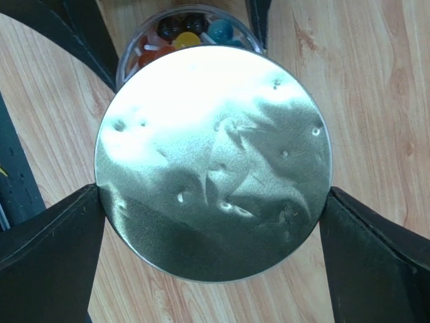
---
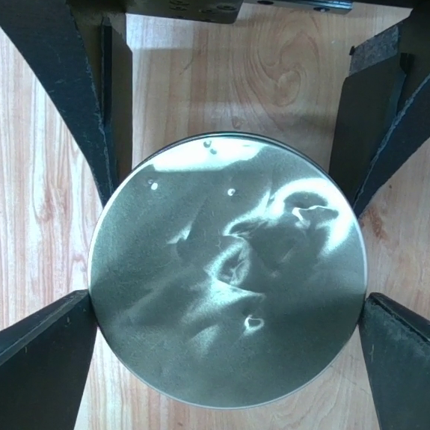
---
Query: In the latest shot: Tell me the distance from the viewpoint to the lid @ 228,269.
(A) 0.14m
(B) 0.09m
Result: (A) 0.14m
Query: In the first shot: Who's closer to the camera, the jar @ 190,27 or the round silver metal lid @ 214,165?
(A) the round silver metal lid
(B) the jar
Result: (A) the round silver metal lid
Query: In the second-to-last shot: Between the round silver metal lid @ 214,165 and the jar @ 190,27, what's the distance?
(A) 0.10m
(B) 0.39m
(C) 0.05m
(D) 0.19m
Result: (A) 0.10m
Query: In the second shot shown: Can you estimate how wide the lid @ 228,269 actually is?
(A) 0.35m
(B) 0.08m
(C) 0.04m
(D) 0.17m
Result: (B) 0.08m
